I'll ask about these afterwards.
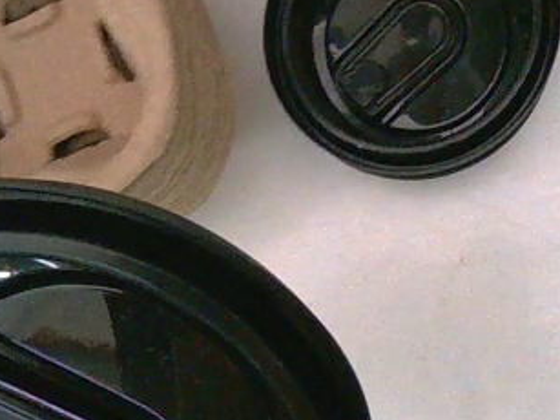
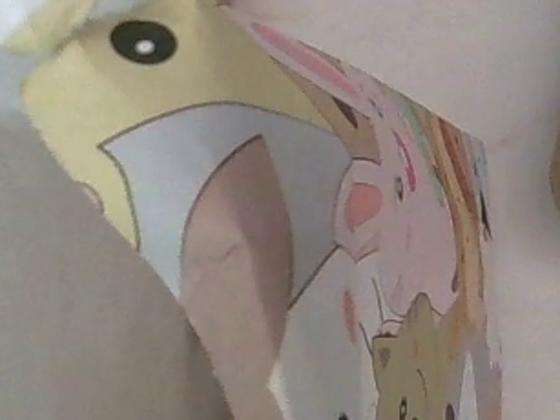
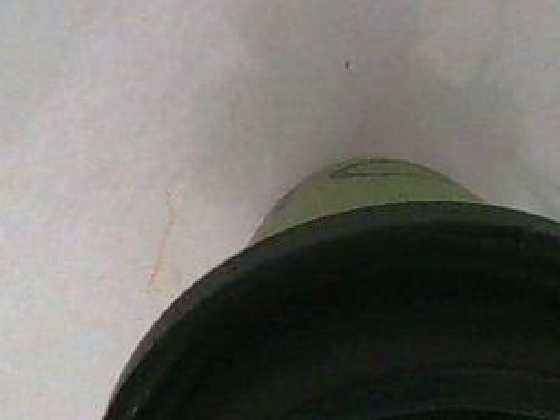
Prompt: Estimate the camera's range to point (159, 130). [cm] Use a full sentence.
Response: Measured from the camera, point (159, 130) is 18.9 cm away.

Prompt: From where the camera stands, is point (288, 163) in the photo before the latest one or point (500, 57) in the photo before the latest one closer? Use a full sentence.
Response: Between point (288, 163) in the photo before the latest one and point (500, 57) in the photo before the latest one, the one that comes first in depth is point (288, 163) in the photo before the latest one.

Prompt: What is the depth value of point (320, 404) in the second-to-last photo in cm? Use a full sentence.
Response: The distance from the camera to point (320, 404) in the second-to-last photo is 6.1 cm.

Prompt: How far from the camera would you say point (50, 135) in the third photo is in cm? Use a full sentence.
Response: The distance between the camera and point (50, 135) in the third photo comes out to 19.2 cm.

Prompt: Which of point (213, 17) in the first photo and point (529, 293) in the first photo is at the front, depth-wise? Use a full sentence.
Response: Between point (213, 17) in the first photo and point (529, 293) in the first photo, the lens is nearest to point (529, 293) in the first photo.

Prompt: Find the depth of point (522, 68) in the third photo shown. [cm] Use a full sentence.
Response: Relative to the camera, point (522, 68) in the third photo shown sits at a depth of 17.5 cm.

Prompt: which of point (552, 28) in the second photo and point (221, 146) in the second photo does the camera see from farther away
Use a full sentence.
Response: Of the pair point (552, 28) in the second photo and point (221, 146) in the second photo, the one farther out is point (552, 28) in the second photo.

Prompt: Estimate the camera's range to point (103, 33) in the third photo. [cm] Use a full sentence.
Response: The depth of point (103, 33) in the third photo is 18.3 cm.

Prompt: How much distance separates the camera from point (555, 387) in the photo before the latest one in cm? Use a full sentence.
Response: Relative to the camera, point (555, 387) in the photo before the latest one sits at a depth of 33.1 cm.

